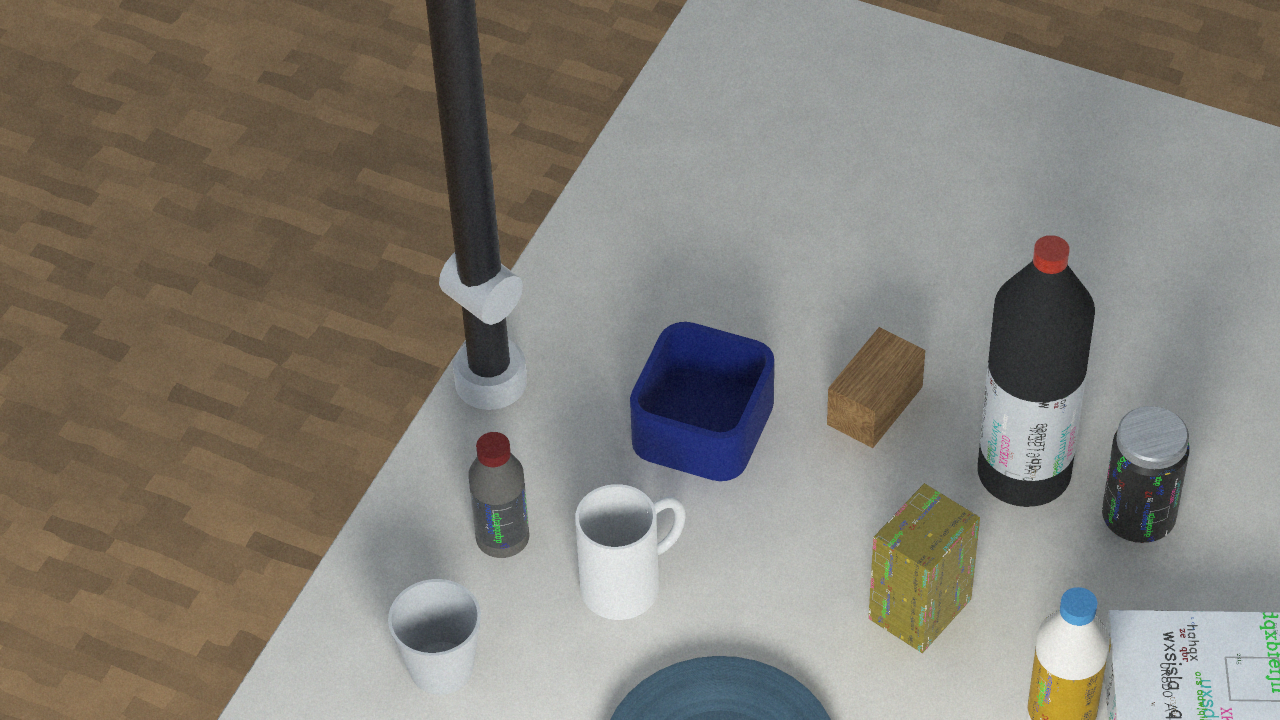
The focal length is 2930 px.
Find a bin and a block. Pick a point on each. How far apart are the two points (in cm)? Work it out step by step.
Bin: pixel (702, 401), depth ≈ 280.5 cm
Block: pixel (875, 387), depth ≈ 274.2 cm
Gap in the image plane ≈ 16.1 cm
Depth gap = 280.5 − 274.2 = 6.3 cm
Total distance = √(gap in the image plane² + depth gap²) = √(16.1² + 6.3²) = 17.3 cm
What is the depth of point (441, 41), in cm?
244.7
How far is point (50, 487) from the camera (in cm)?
362.5
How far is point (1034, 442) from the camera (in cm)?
264.4
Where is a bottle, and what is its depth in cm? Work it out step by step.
Location: (1069, 661)
Edge pixels: (1035, 650), (1106, 660)
Size in the image = √((1106 − 1035)² + (660 − 650)²) = 72 px
True size ≈ 6.0 cm
Depth = focal length × true size ÷ size in the image = 2930 × 6.0 ÷ 72 = 244.2 cm
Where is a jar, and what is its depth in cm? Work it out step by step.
Location: (1146, 474)
Edge pixels: (1109, 467), (1183, 481)
Size in the image = √((1183 − 1109)² + (481 − 467)²) = 75 px
True size ≈ 6.7 cm
Depth = focal length × true size ÷ size in the image = 2930 × 6.7 ÷ 75 = 261.7 cm
